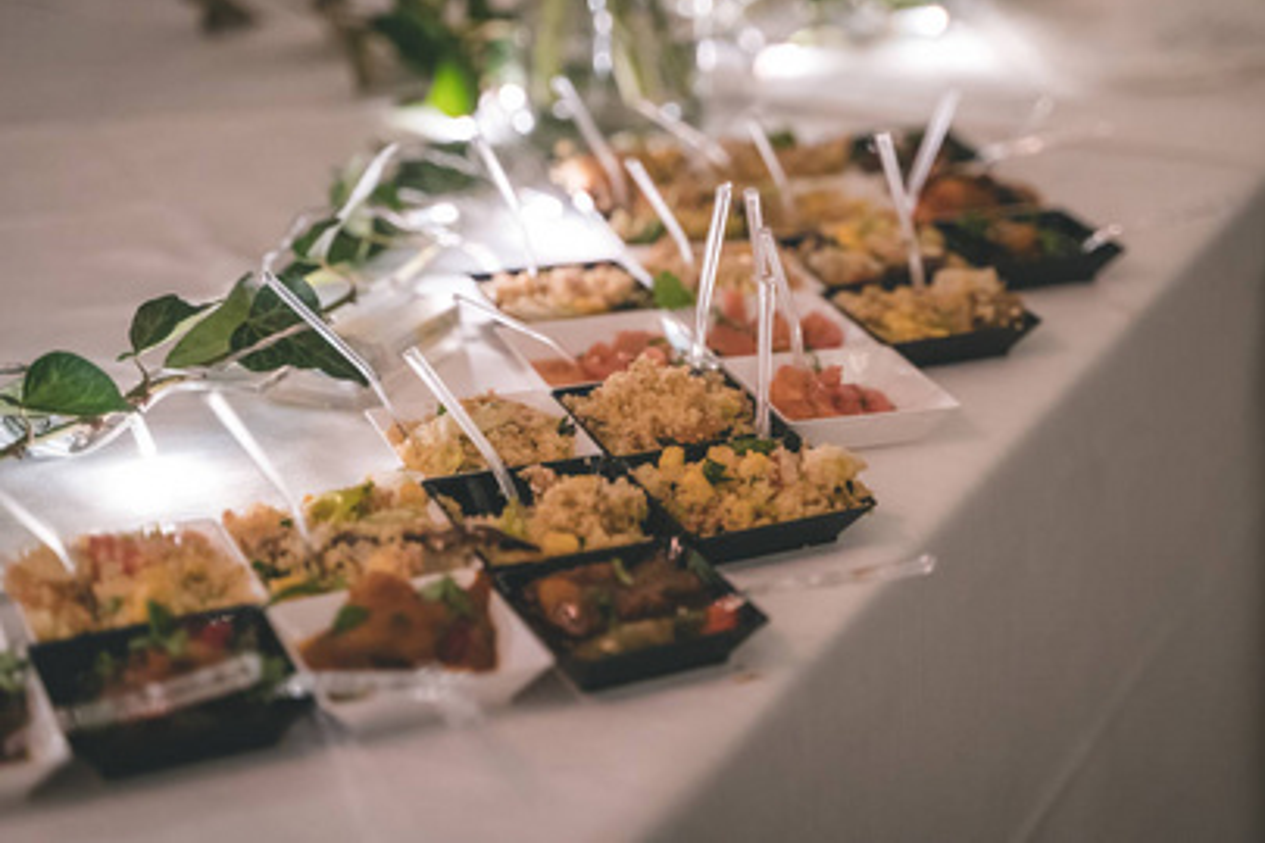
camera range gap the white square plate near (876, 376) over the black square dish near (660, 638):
23 centimetres
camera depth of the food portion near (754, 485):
100 centimetres
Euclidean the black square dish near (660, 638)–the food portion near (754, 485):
11 centimetres
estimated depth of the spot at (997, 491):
109 centimetres
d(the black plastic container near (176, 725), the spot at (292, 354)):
28 centimetres
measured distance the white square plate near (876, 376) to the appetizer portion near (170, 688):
39 centimetres
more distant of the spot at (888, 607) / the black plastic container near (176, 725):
The spot at (888, 607)
